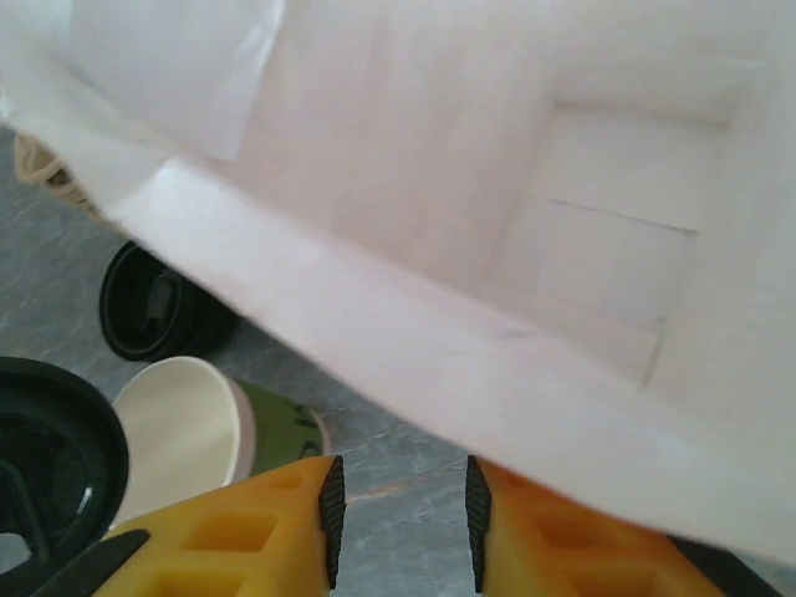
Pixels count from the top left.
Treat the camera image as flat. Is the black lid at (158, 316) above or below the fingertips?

Above

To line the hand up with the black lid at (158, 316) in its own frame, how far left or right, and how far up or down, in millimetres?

Left: 176mm, then down: 94mm

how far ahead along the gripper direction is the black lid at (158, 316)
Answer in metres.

0.24m

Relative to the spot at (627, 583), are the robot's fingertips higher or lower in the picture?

Higher

